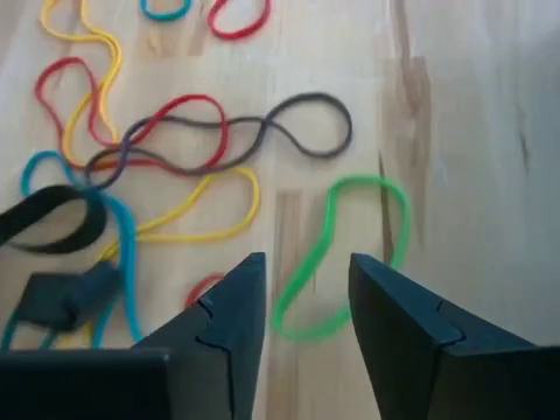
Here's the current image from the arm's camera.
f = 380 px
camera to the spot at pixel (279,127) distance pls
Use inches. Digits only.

6.9

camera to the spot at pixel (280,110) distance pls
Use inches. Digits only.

7.0

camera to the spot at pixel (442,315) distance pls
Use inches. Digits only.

2.8

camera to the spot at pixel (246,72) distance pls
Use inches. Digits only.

7.5

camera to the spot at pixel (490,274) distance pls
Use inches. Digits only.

5.4

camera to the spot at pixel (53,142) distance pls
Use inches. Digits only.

7.9

